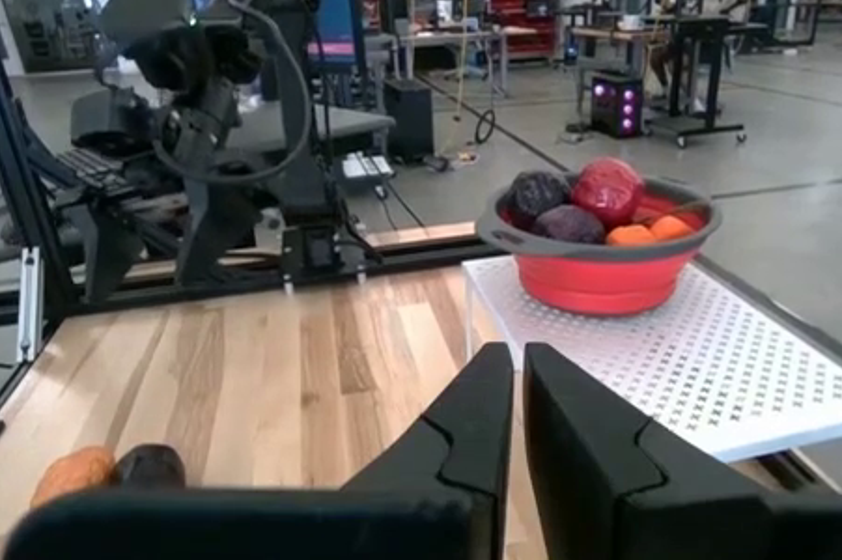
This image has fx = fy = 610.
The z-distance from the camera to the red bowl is 479 millimeters.
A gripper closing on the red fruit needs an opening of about 55 millimeters.
